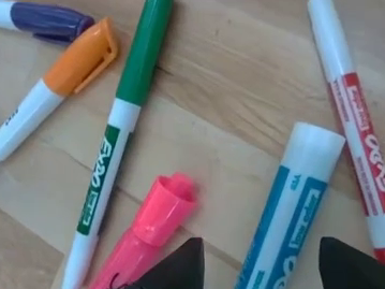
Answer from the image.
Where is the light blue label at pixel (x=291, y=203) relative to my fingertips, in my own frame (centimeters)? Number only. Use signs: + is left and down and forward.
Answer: [-1.1, -1.0, 1.2]
